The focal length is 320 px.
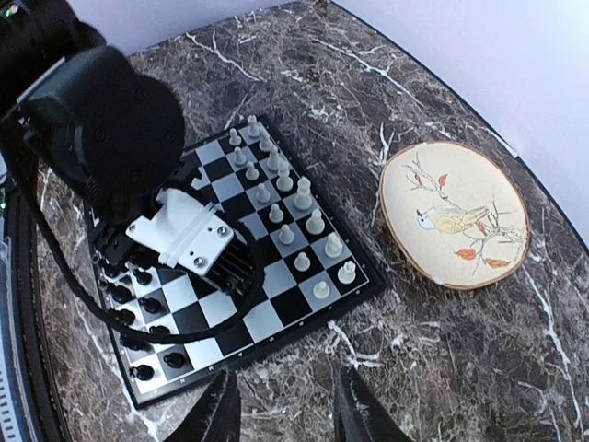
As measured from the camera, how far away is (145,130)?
0.127 metres

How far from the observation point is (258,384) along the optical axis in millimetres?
277

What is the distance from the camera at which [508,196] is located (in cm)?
33.8

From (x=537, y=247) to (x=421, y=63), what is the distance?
15.82 inches

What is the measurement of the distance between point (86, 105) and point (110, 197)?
106mm

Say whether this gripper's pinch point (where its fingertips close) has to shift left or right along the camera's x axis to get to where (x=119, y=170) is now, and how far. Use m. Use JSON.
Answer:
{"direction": "left", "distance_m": 0.072}

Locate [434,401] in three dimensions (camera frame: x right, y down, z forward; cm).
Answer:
(14.9, 18.0, 25.6)

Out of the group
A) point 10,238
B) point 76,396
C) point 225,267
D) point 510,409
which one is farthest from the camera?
point 10,238

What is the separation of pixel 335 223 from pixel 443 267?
128 mm

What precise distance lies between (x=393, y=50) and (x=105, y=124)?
1.905 feet

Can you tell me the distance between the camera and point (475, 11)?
13.93 inches

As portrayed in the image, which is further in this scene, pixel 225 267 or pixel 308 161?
pixel 308 161

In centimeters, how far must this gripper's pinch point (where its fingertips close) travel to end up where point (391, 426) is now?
4.2

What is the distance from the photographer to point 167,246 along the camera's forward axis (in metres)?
0.200

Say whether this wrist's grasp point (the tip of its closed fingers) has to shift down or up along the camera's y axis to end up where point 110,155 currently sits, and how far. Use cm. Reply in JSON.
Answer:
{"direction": "up", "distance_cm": 8.0}

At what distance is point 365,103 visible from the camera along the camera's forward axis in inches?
17.70

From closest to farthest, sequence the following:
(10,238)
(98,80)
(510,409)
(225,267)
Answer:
(98,80) < (225,267) < (510,409) < (10,238)

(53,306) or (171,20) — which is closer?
(53,306)

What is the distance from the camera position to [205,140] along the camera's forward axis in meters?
0.407

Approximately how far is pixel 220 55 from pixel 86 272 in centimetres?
44.4

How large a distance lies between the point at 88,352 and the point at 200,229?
0.237 metres

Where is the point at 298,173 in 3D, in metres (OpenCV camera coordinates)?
(0.015, -0.057, 0.370)

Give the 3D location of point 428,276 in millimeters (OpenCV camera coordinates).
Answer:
(144, 55, 293)

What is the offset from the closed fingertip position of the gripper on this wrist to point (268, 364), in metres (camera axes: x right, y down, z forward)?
(-0.018, 0.087, 0.193)

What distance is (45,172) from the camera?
42.5 cm

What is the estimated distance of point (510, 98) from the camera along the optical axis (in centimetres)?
38.2

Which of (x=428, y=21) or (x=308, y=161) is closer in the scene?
(x=308, y=161)
